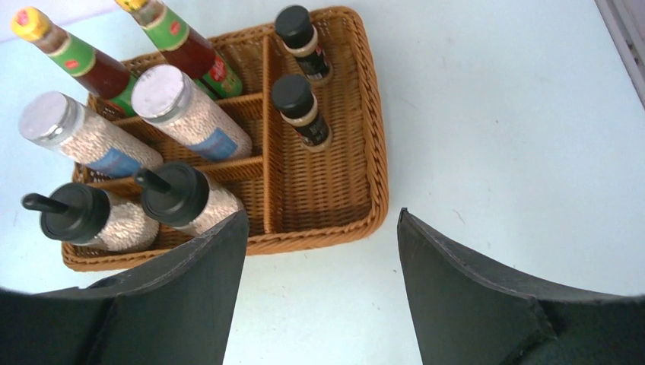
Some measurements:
Prompt: What's the spatial distance between the point at (367, 159) and the point at (477, 214)?
[A] 5.2 inches
[B] 8.5 inches
[C] 14.0 inches
[D] 23.0 inches
Response: [A]

Prompt: Give the depth of the point at (165, 339) relative to the camera.
[A] 2.0 inches
[B] 2.8 inches
Response: [B]

Prompt: Give the depth of the point at (367, 159) relative to the camera.
[A] 14.1 inches
[B] 26.3 inches
Response: [A]

Prompt: Could you estimate how far the point at (477, 214) is from the camera?
[A] 13.9 inches
[B] 22.2 inches
Response: [A]

Prompt: Can you tell how far the point at (198, 141) is from the camera?
[A] 9.2 inches
[B] 13.7 inches
Response: [B]

Prompt: For this image, determine the depth of the point at (318, 192).
[A] 15.6 inches
[B] 40.4 inches
[C] 25.1 inches
Response: [A]

